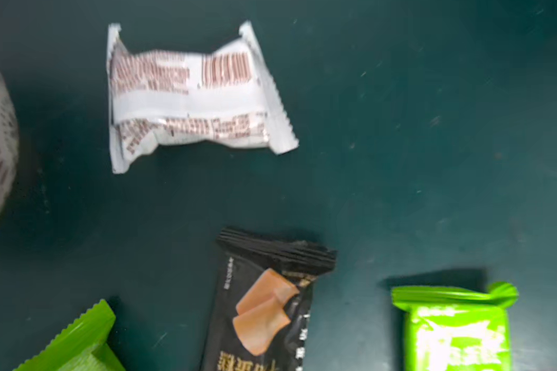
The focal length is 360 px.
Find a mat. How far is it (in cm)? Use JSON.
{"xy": [513, 119], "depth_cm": 16.6}
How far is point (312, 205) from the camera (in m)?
0.165
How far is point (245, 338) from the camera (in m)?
0.149
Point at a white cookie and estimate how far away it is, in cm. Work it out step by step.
Pixel: (189, 96)
Edge pixels: (109, 99), (273, 79)
Size in pixels = sqrt((273 - 109)^2 + (99 - 79)^2) = 165 px
Physical size: about 6.5 cm
Distance from the camera = focal length * physical size / size in pixels = 360 * 6.5 / 165 = 14.2 cm
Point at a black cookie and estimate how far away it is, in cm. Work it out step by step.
Pixel: (263, 332)
Edge pixels: (209, 323), (305, 339)
Size in pixels = sqrt((305 - 209)^2 + (339 - 323)^2) = 97 px
Physical size: about 4.2 cm
Distance from the camera = focal length * physical size / size in pixels = 360 * 4.2 / 97 = 15.6 cm
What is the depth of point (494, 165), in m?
0.166
